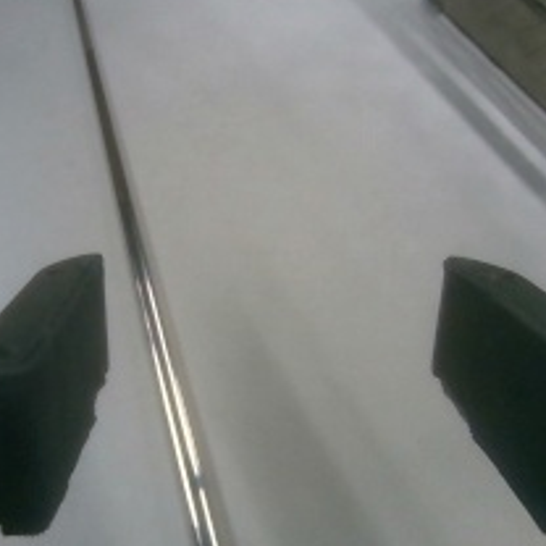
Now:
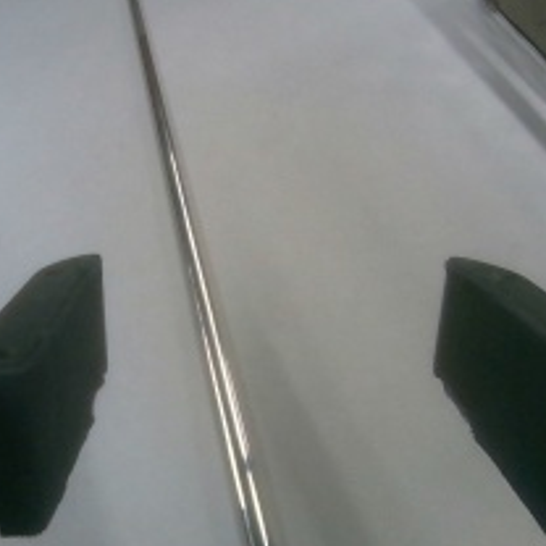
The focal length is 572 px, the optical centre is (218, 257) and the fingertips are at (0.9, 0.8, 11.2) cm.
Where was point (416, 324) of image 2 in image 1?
[367, 329]
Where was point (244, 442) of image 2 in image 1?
[195, 458]
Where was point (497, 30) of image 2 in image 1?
[442, 31]
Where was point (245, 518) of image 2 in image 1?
[196, 533]
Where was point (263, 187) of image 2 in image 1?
[213, 199]
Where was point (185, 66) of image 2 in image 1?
[133, 80]
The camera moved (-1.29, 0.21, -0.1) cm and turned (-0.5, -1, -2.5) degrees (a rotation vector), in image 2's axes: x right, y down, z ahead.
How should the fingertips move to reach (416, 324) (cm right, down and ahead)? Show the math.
Match in image 1: (367, 329)
Lens distortion: small
With the camera's turn undone = (367, 329) rotated by (0.5, 1, 2.5) degrees = (374, 331)
Disparity in x = 374 - 416 = -42 px
Pixels from centre = 374 - 218 = 156 px
Depth = (focal length · move right - pixels from centre · move ahead) / disparity = (572 · (-1.29) - 156 · (-0.1)) / (-42) = (-737.88 - (-15.6)) / (-42) = -722.28 / (-42) = 17.2 cm
Right of the camera = (x - centre x) · depth / focal length = (416 - 218) · 17.2 / 572 = 6.0 cm
Down from the camera = (y - centre y) · depth / focal length = (324 - 257) · 17.2 / 572 = 2.0 cm
From the fingertips = (right, down, depth) - fingertips = (6.0, 2.0, 17.2) - (0.9, 0.8, 11.2) = (5.1, 1.2, 6.0) cm
If I closed now, would that point be between the fingertips? no
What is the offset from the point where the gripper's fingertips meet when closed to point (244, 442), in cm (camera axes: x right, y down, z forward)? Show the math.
Match in image 1: (195, 458)
Lens distortion: small
With the camera's turn undone = (195, 458) rotated by (0.5, 1, 2.5) degrees = (196, 451)
Disparity in x = 196 - 244 = -48 px
Pixels from centre = 196 - 218 = -22 px
Depth = (focal length · move right - pixels from centre · move ahead) / disparity = (572 · (-1.29) - (-22) · (-0.1)) / (-48) = (-737.88 - 2.2) / (-48) = -740.08 / (-48) = 15.4 cm
Right of the camera = (x - centre x) · depth / focal length = (244 - 218) · 15.4 / 572 = 0.7 cm
Down from the camera = (y - centre y) · depth / focal length = (442 - 257) · 15.4 / 572 = 5.0 cm
From the fingertips = (right, down, depth) - fingertips = (0.7, 5.0, 15.4) - (0.9, 0.8, 11.2) = (-0.2, 4.2, 4.2) cm
If I closed now, would that point be between the fingertips? no
